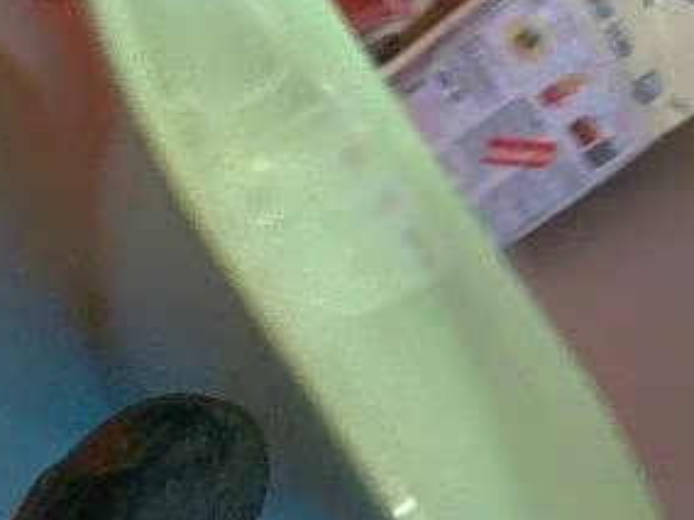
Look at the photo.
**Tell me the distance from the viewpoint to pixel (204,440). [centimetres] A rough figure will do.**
Depth: 9 centimetres.

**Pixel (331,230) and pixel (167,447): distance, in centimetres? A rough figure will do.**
16 centimetres

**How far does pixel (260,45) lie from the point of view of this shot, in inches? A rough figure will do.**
It's about 10 inches away.

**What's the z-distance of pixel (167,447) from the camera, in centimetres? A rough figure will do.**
That's 8 centimetres.

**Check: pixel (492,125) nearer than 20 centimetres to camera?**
nope

